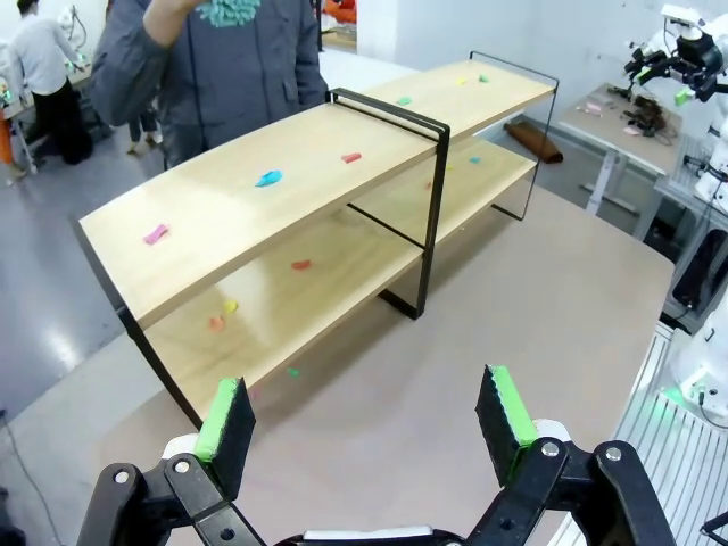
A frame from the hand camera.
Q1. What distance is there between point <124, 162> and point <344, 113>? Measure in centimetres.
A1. 289.1 cm or so.

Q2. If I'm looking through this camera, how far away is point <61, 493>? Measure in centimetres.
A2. It's about 112.3 cm away.

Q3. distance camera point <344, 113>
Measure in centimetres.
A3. Depth: 54.6 cm.

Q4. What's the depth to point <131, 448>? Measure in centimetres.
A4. 53.6 cm, roughly.

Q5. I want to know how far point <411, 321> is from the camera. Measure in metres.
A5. About 0.728 m.

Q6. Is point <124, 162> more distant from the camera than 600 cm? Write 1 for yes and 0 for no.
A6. 0

